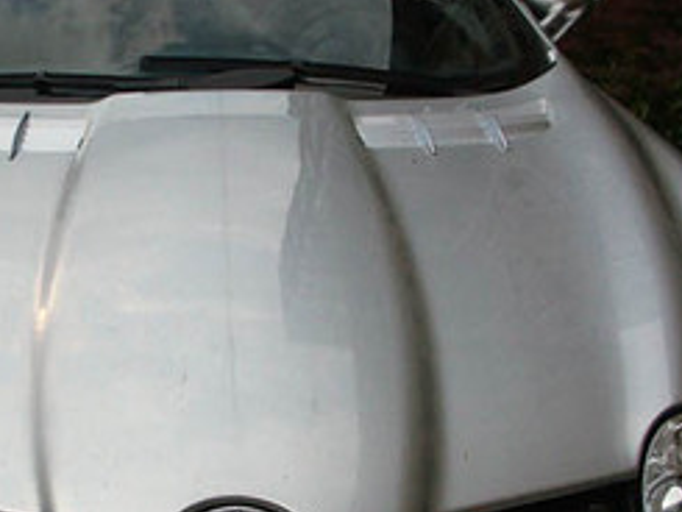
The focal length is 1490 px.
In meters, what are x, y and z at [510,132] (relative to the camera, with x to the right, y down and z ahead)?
(0.34, -0.25, 3.04)

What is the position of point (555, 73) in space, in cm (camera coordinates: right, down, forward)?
(48, -41, 346)

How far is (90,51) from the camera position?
339 cm

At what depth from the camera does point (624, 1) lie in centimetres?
646

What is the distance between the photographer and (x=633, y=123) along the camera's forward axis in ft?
10.9

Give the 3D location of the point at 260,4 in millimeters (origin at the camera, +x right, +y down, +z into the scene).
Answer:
(-196, -603, 3596)

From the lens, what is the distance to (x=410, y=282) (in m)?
2.40

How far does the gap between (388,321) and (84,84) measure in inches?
48.9

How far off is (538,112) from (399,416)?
120 cm

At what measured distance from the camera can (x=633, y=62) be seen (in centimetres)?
649

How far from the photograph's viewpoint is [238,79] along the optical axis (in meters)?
3.26

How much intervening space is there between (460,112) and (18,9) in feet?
3.83

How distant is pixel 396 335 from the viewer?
89.4 inches

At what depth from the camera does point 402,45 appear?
350 cm

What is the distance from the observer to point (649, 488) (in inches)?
86.9
